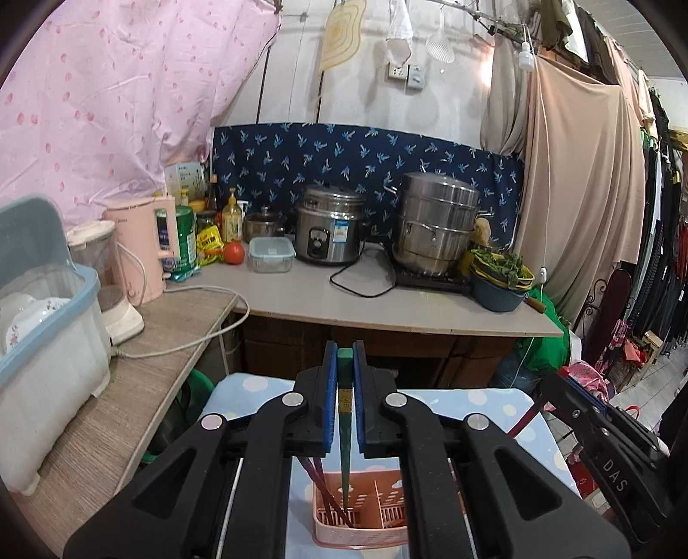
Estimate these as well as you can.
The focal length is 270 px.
Q1. What distance separates the spot at pixel column 419, row 215 from the camera (centimeters)? Number only.
A1. 78.2

Q2. Work out how far the spot at pixel column 440, row 159 is from the camera's viewpoint. Give it in centimeters. Number only.
A2. 101.6

Q3. The spot at pixel column 231, row 397 closer than 30 cm to the lens?
A3. nope

Q4. I'd like to know the distance between the spot at pixel column 354, row 457 and the spot at pixel column 505, row 160. Give it in centimeters. Number only.
A4. 128.3

Q5. Tell me how far into the scene the spot at pixel column 354, row 457 sits, measured from the camera. Give it in centimeters. Number only.
A5. 34.2

Q6. distance from the spot at pixel column 557, row 401 to the spot at pixel column 440, row 159 (centimeters)? Number only.
A6. 111.7

Q7. camera to the spot at pixel column 542, row 210 distance pls
Give it in centimeters. Number only.
A7. 91.5

